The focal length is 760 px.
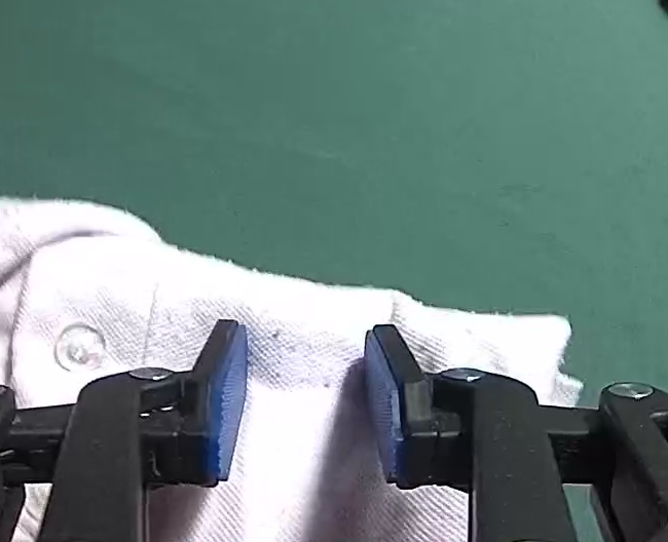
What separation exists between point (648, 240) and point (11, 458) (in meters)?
0.195

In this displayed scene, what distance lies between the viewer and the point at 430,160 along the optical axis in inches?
9.82

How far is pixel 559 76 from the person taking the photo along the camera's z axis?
0.271m

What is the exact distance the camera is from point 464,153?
251mm

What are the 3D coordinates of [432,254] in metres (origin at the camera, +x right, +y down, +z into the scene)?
(0.029, -0.005, 0.226)

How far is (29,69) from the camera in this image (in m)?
0.301

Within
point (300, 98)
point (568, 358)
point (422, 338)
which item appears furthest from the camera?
point (300, 98)

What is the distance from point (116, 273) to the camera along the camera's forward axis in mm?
163

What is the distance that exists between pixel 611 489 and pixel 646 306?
13.4 centimetres

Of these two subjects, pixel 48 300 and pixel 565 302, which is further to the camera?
pixel 565 302

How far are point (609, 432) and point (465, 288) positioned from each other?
0.130 meters

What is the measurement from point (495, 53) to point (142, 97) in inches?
5.45

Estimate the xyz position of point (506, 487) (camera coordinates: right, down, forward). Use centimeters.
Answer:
(1.7, 2.2, 7.3)

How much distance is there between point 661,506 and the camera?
68 millimetres

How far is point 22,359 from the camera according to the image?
0.153 m

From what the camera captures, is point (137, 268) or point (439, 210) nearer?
point (137, 268)

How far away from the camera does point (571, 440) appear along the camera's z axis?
0.092m

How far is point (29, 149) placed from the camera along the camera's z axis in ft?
0.883

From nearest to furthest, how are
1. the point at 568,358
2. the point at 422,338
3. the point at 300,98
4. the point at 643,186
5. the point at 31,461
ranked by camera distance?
the point at 31,461
the point at 422,338
the point at 568,358
the point at 643,186
the point at 300,98

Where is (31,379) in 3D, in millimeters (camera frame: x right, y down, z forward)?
(-63, 24, 151)

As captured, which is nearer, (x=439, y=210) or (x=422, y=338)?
(x=422, y=338)

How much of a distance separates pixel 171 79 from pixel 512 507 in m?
0.253
